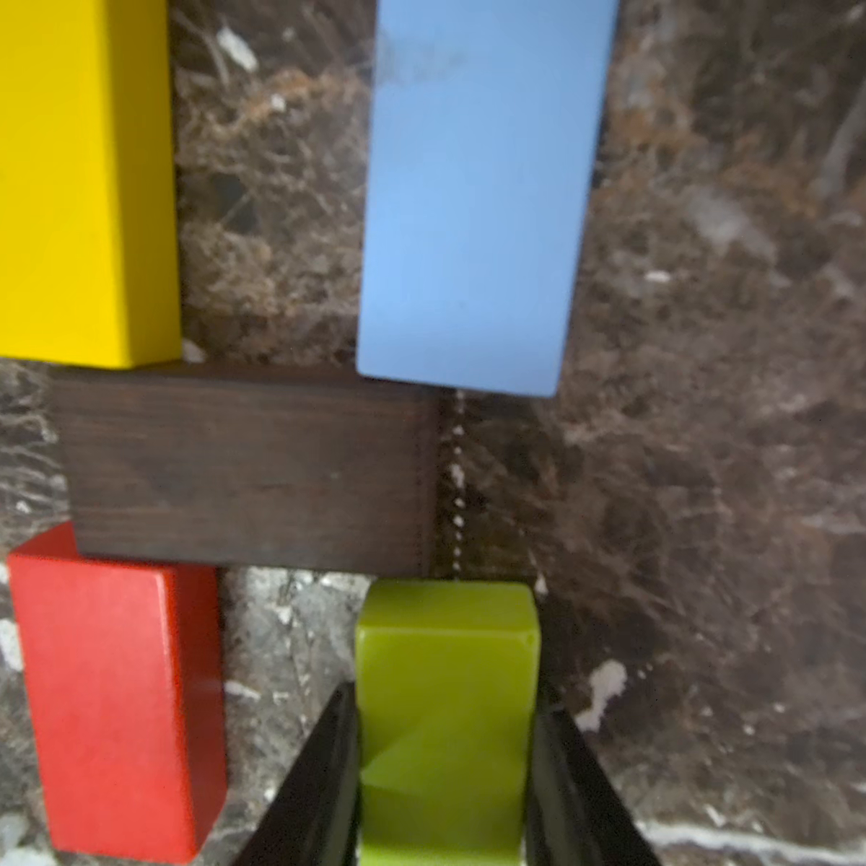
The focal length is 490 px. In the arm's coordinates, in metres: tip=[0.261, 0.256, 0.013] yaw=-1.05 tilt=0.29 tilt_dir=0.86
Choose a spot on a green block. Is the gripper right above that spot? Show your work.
Green block: at (447, 636)
Going straight down, the gripper lands at: (444, 711)
Gap right in the picture: about 0.002 m
Gap up in the picture: about 0.024 m
Picture right, in the arm's axes = (cos(yaw), sin(yaw)) = (cos(-1.05), sin(-1.05)) = (0.498, -0.867)
Picture up, in the arm's axes = (-sin(yaw), cos(yaw)) = (0.867, 0.498)
Move = gap right * picture right + gap up * picture up = 0.002 * (0.498, -0.867) + 0.024 * (0.867, 0.498) = (0.022, 0.010) m
Goal = tip + move = (0.261, 0.256) + (0.022, 0.010) = (0.283, 0.266) m
Distance to move = sqrt(0.022^2 + 0.010^2) = 0.024 m
Lined up (within 0.02 m)? 0.024 >= 0.02, so no
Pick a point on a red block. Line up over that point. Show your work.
Red block: at (119, 698)
Going straight down, the gripper lands at: (444, 711)
Gap right in the picture: about -0.056 m
Gap up in the picture: about 0.008 m
Picture right, in the arm's axes = (cos(yaw), sin(yaw)) = (cos(-1.05), sin(-1.05)) = (0.498, -0.867)
Picture up, in the arm's axes = (-sin(yaw), cos(yaw)) = (0.867, 0.498)
Move = gap right * picture right + gap up * picture up = -0.056 * (0.498, -0.867) + 0.008 * (0.867, 0.498) = (-0.021, 0.053) m
Goal = tip + move = (0.261, 0.256) + (-0.021, 0.053) = (0.240, 0.309) m
Distance to move = sqrt((-0.021)^2 + 0.053^2) = 0.057 m
Lined up before the move (within 0.02 m)? 0.057 >= 0.02, so no
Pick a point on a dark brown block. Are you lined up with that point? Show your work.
Dark brown block: at (249, 467)
Going straight down, the gripper lands at: (444, 711)
Gap right in the picture: about -0.029 m
Gap up in the picture: about 0.049 m
Picture right, in the arm's axes = (cos(yaw), sin(yaw)) = (cos(-1.05), sin(-1.05)) = (0.498, -0.867)
Picture up, in the arm's axes = (-sin(yaw), cos(yaw)) = (0.867, 0.498)
Move = gap right * picture right + gap up * picture up = -0.029 * (0.498, -0.867) + 0.049 * (0.867, 0.498) = (0.028, 0.050) m
Goal = tip + move = (0.261, 0.256) + (0.028, 0.050) = (0.289, 0.306) m
Distance to move = sqrt(0.028^2 + 0.050^2) = 0.057 m
Lined up (within 0.02 m)? 0.057 >= 0.02, so no
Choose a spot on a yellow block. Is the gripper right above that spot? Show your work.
Yellow block: at (47, 171)
Going straight down, the gripper lands at: (444, 711)
Gap right in the picture: about -0.054 m
Gap up in the picture: about 0.089 m
Picture right, in the arm's axes = (cos(yaw), sin(yaw)) = (cos(-1.05), sin(-1.05)) = (0.498, -0.867)
Picture up, in the arm's axes = (-sin(yaw), cos(yaw)) = (0.867, 0.498)
Move = gap right * picture right + gap up * picture up = -0.054 * (0.498, -0.867) + 0.089 * (0.867, 0.498) = (0.050, 0.091) m
Goal = tip + move = (0.261, 0.256) + (0.050, 0.091) = (0.311, 0.347) m
Distance to move = sqrt(0.050^2 + 0.091^2) = 0.104 m
Lined up (within 0.02 m)? 0.104 >= 0.02, so no
